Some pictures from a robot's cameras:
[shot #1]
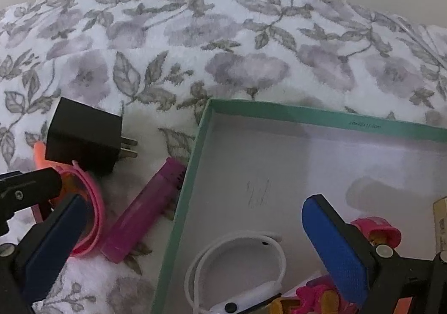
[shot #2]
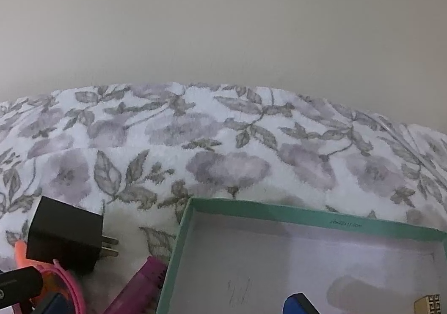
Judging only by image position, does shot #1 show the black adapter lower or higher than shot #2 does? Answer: Higher.
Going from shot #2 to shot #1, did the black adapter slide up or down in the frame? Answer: Up.
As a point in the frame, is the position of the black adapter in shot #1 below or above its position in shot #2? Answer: Above.
